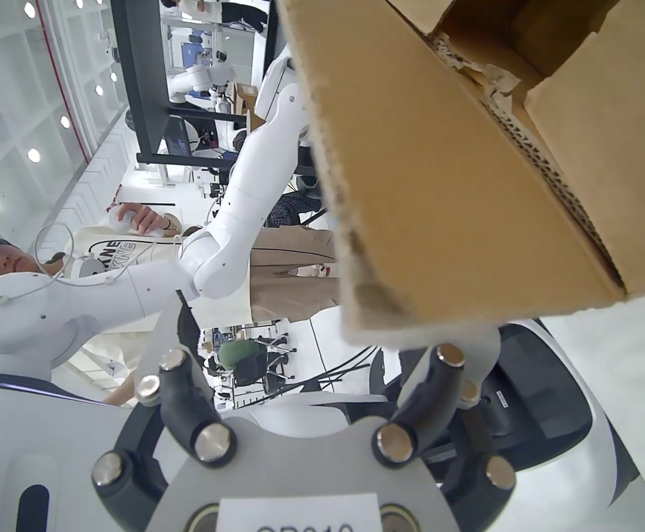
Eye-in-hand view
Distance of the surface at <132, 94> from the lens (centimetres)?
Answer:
47.3 cm.
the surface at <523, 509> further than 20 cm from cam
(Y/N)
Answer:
Y.
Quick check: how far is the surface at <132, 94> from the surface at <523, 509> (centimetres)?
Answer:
Best guess: 119.7 cm.
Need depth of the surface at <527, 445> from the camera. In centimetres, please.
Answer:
Close to 52.1 cm.
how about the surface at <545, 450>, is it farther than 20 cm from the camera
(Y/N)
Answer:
Y.
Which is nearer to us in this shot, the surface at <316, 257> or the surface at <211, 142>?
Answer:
The surface at <316, 257>.
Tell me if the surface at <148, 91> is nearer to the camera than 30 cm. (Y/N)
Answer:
N.
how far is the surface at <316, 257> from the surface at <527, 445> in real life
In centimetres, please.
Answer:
My estimate is 73.4 cm.
